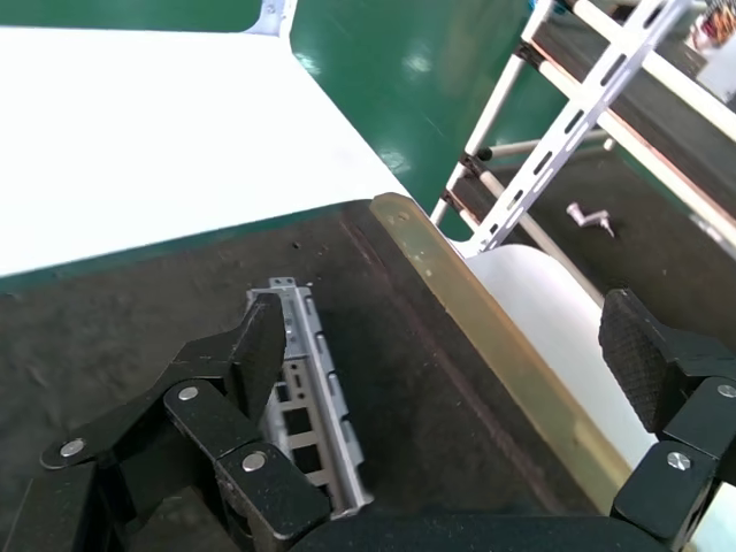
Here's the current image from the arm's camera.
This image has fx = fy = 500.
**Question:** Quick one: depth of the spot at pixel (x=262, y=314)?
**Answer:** ~14.2 centimetres

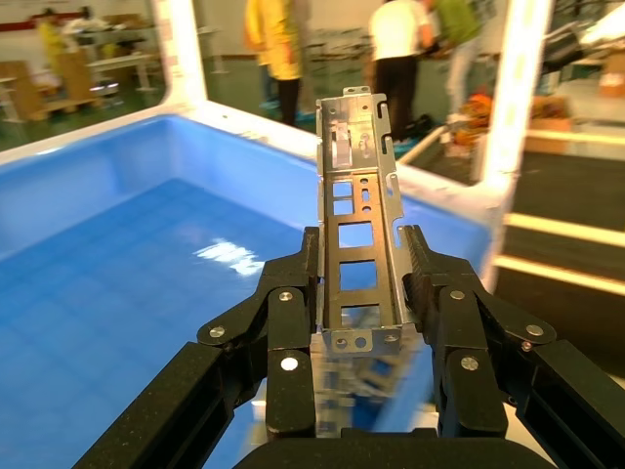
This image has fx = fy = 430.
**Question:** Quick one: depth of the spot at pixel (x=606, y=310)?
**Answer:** ~122.4 centimetres

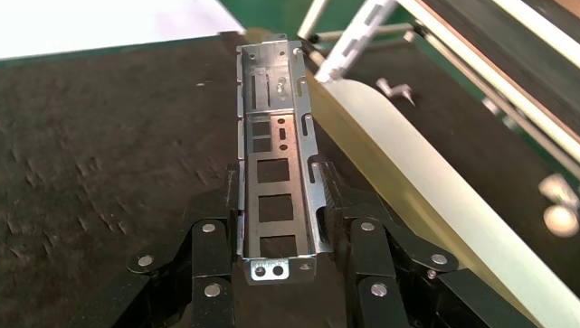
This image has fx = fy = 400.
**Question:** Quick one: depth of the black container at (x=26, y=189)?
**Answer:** ~20.6 centimetres

